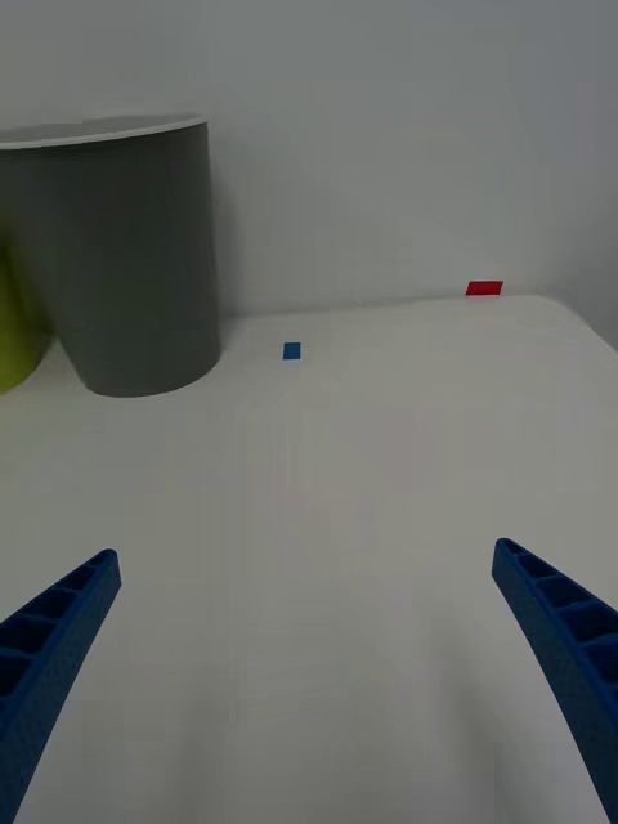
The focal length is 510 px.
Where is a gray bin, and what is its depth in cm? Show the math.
Position in the image: (122, 255)
Edges: (29, 266), (212, 255)
Size in pixels = sqrt((212 - 29)^2 + (266 - 255)^2) = 183 px
True size: about 15.9 cm
Depth = focal length * true size / size in pixels = 510 * 15.9 / 183 = 44.3 cm
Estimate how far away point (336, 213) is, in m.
0.58
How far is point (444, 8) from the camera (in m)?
0.47
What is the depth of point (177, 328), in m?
0.47
